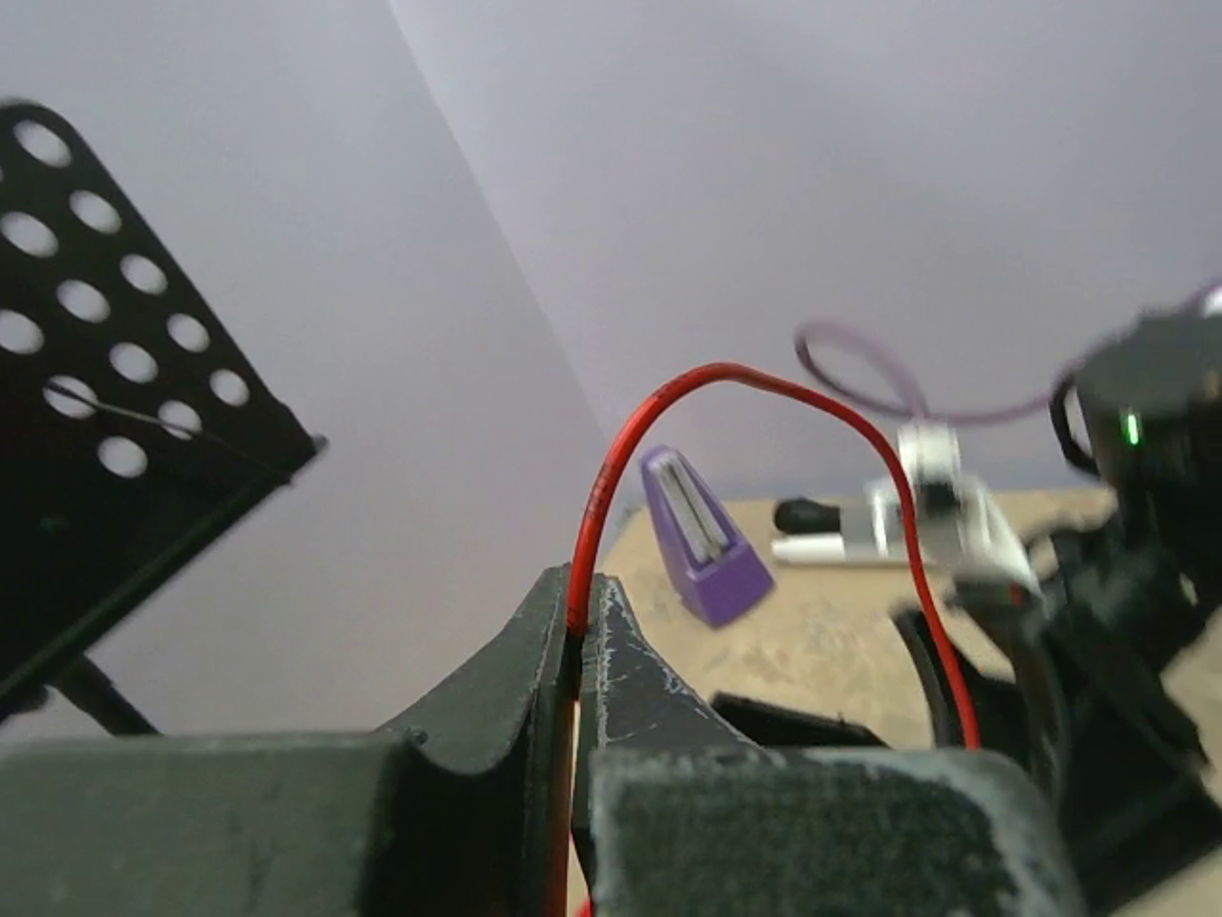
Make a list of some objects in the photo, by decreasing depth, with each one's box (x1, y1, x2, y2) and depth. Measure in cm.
1. purple plastic block: [642, 447, 773, 627], 83.4 cm
2. black perforated metal stand: [0, 101, 323, 734], 44.9 cm

